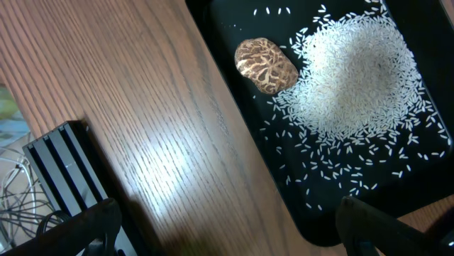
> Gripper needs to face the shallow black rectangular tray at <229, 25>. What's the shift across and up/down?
0.1 cm right, then 6.3 cm up
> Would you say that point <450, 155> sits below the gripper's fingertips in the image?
no
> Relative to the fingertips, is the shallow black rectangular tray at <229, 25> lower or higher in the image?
higher
